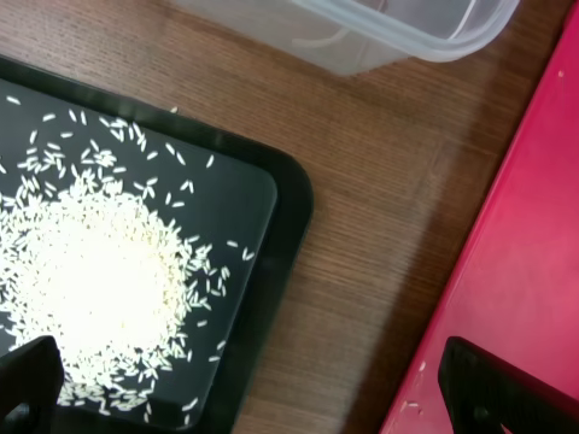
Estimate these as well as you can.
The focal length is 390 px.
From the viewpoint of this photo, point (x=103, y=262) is 20 centimetres away.
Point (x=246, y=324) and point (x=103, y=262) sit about 9 centimetres from each other.
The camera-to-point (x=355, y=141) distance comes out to 22 centimetres.
